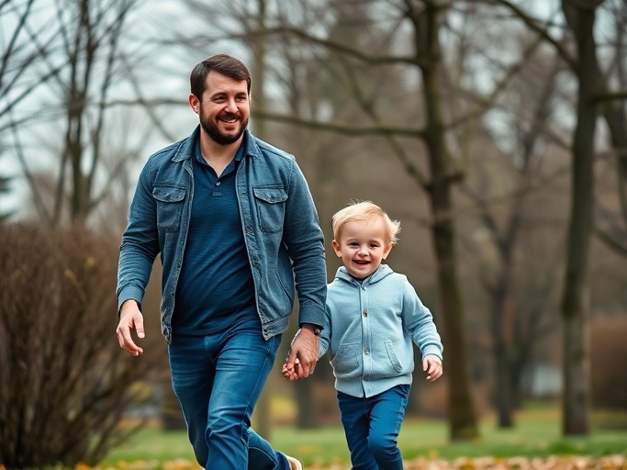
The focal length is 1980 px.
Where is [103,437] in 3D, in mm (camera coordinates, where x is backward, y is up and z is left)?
(-18999, -1940, 2014)

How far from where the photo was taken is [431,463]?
62.2 ft

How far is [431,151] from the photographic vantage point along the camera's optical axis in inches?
1154

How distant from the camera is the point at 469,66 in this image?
50.1 m

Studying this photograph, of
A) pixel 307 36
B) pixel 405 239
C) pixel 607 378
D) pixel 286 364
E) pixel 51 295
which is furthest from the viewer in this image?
pixel 405 239

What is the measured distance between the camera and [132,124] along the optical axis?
1966 inches

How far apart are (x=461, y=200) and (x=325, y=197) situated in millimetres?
11122

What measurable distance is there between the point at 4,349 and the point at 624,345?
2177cm

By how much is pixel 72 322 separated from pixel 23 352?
654 millimetres

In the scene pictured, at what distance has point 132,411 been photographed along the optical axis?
73.6 ft

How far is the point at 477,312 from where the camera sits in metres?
76.2

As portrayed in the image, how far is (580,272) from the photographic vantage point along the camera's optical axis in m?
28.5

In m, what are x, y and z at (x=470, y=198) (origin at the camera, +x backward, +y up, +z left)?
(-57.13, 1.05, -4.54)

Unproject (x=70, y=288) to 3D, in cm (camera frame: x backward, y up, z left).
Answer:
(-1661, -45, 204)

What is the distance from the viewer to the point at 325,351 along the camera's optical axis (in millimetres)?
9539

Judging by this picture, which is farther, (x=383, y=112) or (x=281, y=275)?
(x=383, y=112)

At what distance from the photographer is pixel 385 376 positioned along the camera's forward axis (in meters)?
9.61

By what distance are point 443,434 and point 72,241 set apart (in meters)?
25.2

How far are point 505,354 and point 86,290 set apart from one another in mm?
40773

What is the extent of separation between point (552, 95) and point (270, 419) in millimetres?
12579

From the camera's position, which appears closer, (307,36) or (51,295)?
(51,295)

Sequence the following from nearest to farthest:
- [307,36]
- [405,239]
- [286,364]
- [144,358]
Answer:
[286,364] < [144,358] < [307,36] < [405,239]
